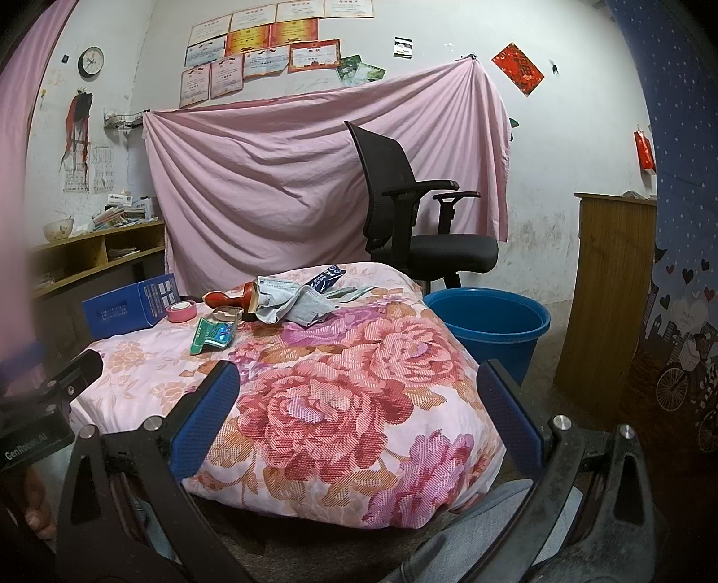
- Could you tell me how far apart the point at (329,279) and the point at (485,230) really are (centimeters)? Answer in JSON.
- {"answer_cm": 113.3}
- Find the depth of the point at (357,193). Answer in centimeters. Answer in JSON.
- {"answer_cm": 124.9}
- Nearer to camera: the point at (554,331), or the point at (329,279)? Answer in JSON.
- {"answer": "point at (329,279)"}
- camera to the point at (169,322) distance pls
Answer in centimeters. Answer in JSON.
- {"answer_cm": 39.2}
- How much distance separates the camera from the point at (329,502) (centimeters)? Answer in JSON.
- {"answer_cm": 14.8}
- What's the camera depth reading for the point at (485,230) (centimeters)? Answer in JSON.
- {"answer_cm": 130.1}
